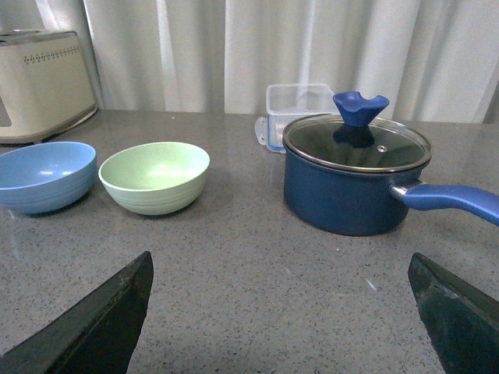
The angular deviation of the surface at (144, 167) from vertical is 27 deg.
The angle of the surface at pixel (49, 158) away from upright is 33 deg.
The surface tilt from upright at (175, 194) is 13 deg.
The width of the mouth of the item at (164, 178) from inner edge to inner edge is 13 cm.
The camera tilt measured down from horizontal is 30 deg.
